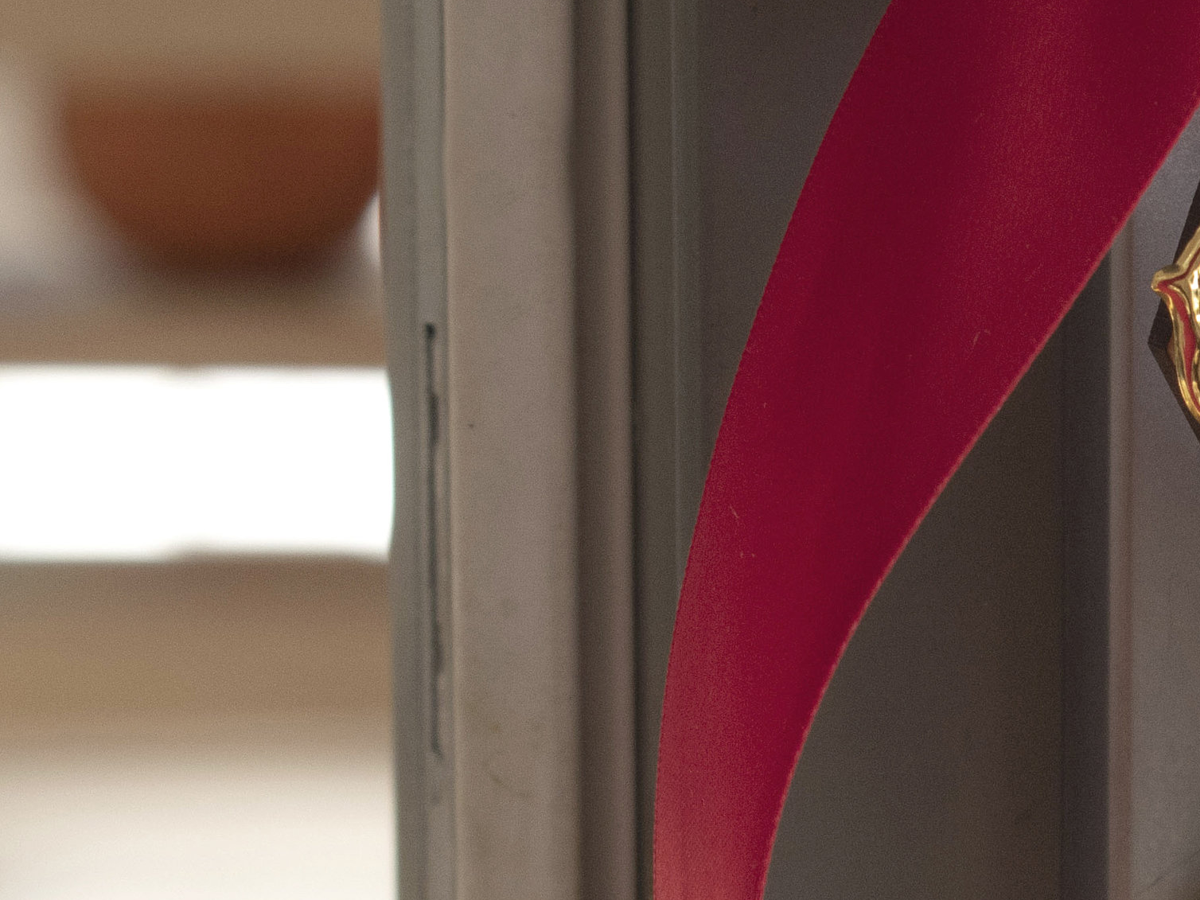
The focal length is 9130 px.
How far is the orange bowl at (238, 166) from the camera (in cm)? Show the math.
Edge pixels: (67, 160), (379, 164)
True span ≈ 8.1 cm
Apparent span = sqrt((379 - 67)^2 + (164 - 160)^2) = 312 px
Depth = focal length * true span / apparent span = 9130 * 8.1 / 312 = 237.0 cm
